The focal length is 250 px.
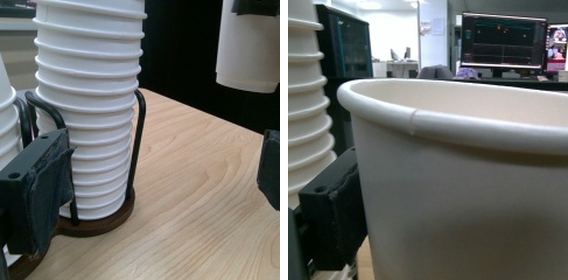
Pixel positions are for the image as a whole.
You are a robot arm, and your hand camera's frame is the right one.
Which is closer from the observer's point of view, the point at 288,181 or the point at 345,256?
the point at 345,256

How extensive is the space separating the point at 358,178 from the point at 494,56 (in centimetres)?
185.3

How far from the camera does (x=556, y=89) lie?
1.075 metres

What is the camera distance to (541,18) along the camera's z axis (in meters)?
1.663

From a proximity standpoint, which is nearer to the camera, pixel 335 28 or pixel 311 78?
pixel 311 78

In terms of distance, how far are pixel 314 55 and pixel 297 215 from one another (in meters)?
0.118

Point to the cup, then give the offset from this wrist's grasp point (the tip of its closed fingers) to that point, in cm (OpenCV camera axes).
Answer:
(503, 193), offset (-1.0, 0.4, -6.3)

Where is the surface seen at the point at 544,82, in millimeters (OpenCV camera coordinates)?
(520, -260, 1076)

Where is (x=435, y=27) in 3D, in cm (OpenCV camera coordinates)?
(14.0, -192.1, 433.6)

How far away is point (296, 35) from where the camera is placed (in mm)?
147

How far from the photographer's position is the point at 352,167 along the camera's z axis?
7.8 cm

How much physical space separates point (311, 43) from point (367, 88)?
93mm

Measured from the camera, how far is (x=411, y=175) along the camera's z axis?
0.053 m

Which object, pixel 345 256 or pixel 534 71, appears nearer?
pixel 345 256

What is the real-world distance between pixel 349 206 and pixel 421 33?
15.260 feet

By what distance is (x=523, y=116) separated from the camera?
0.124m

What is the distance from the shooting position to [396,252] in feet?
0.217

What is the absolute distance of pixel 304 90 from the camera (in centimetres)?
15.4
